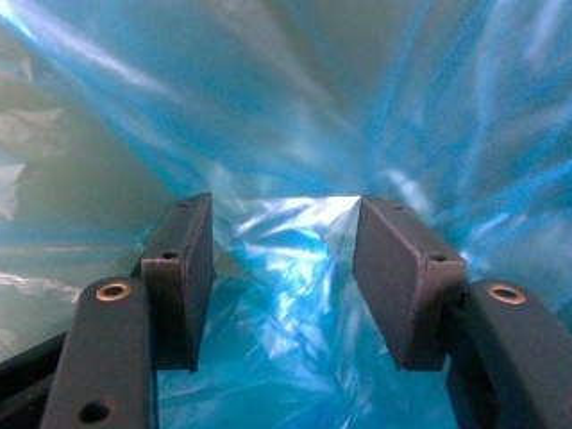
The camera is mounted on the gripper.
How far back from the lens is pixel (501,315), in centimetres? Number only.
6.4
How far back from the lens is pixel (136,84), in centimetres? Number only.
14.2
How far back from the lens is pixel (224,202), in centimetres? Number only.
13.6
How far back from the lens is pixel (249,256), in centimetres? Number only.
14.0
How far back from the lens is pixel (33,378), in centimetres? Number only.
6.0
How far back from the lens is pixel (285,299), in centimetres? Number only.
14.1
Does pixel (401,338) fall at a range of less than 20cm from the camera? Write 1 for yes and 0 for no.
1
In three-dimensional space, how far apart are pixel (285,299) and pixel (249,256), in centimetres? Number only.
2.0
